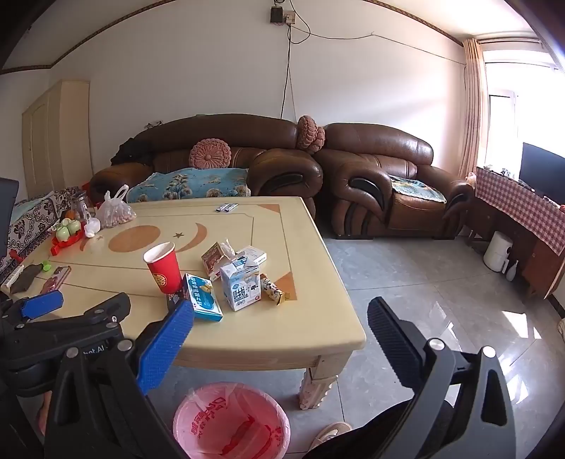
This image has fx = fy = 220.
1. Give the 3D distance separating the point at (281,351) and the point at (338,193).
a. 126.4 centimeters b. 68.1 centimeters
a.
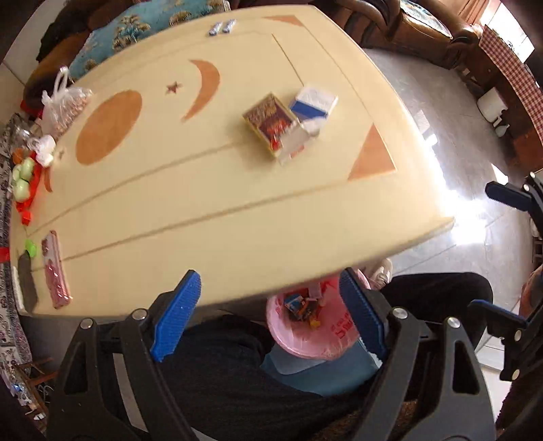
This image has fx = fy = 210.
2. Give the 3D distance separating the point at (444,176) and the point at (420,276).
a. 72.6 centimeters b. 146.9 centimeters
a.
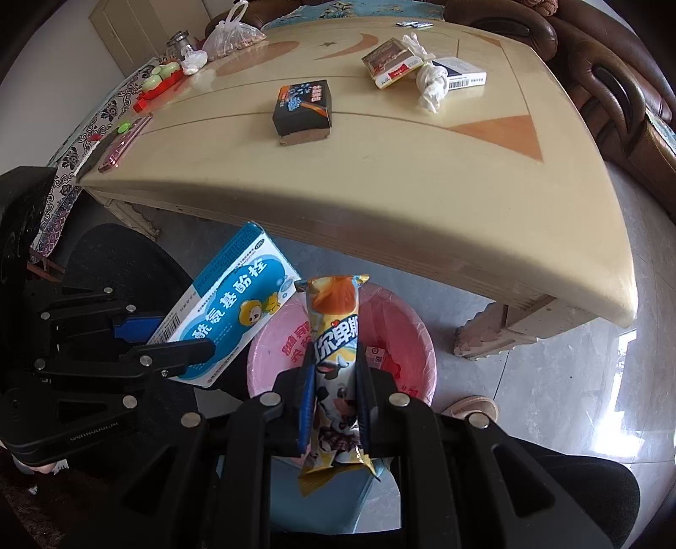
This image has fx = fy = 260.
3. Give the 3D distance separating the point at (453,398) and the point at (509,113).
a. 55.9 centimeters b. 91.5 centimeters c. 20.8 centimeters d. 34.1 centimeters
a.
